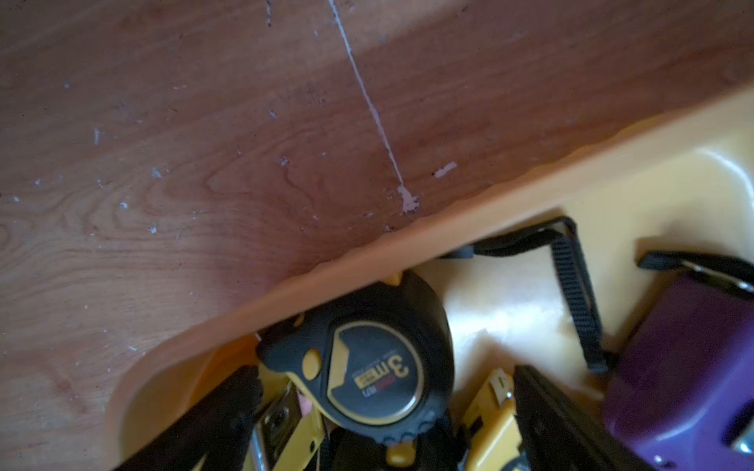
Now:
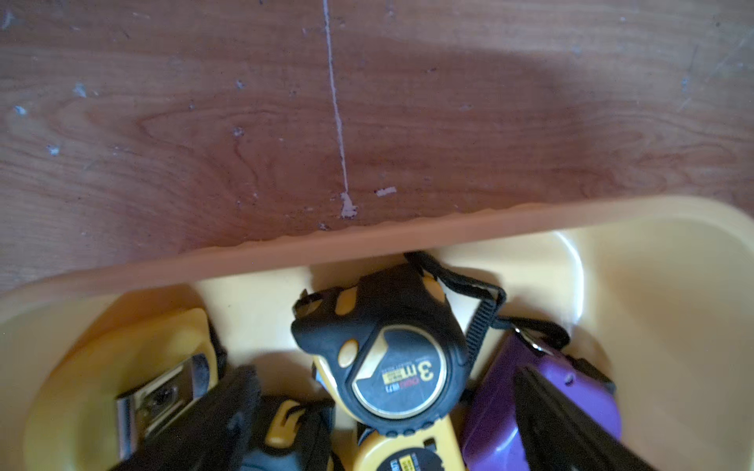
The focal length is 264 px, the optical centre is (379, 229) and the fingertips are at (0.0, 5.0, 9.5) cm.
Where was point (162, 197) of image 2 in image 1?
[239, 244]
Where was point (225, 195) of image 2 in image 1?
[289, 226]
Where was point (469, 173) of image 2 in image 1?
[542, 113]
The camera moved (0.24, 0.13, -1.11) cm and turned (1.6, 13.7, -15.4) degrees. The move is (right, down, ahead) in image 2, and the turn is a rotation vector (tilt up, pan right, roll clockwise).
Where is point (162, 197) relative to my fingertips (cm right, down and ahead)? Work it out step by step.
Match in image 1: (239, 244)
Lens distortion: small
Without the rotation = (239, 244) rotated by (-1.6, -13.7, 15.4) degrees = (145, 201)
Parallax in x = 145 − 162 = -17 px
Pixels from centre = 145 − 379 = -234 px
Depth = (focal length × move right − pixels from centre × move ahead) / parallax = (264 × 0.24 − (-234) × (-1.11)) / (-17) = (63.36 − 259.74) / (-17) = -196.38 / (-17) = 11.6 cm
Right of the camera = (x − centre x) × depth / focal length = (162 − 379) × 11.6 / 264 = -9.5 cm
Down from the camera = (y − centre y) × depth / focal length = (197 − 229) × 11.6 / 264 = -1.4 cm
Offset = (right, down, depth) − fingertips = (-9.5, -1.4, 11.6) − (0.0, 5.0, 9.5) = (-9.5, -6.4, 2.1) cm
If I closed now, would that point be between the fingertips? no
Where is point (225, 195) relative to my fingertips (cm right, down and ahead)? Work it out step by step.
Match in image 1: (289, 226)
Lens distortion: small
Without the rotation = (289, 226) rotated by (-1.6, -13.7, 15.4) degrees = (215, 198)
Parallax in x = 215 − 225 = -10 px
Pixels from centre = 215 − 379 = -164 px
Depth = (focal length × move right − pixels from centre × move ahead) / parallax = (264 × 0.24 − (-164) × (-1.11)) / (-10) = (63.36 − 182.04) / (-10) = -118.68 / (-10) = 11.9 cm
Right of the camera = (x − centre x) × depth / focal length = (225 − 379) × 11.9 / 264 = -6.9 cm
Down from the camera = (y − centre y) × depth / focal length = (195 − 229) × 11.9 / 264 = -1.5 cm
Offset = (right, down, depth) − fingertips = (-6.9, -1.5, 11.9) − (0.0, 5.0, 9.5) = (-6.9, -6.5, 2.4) cm
If I closed now, would that point be between the fingertips? no
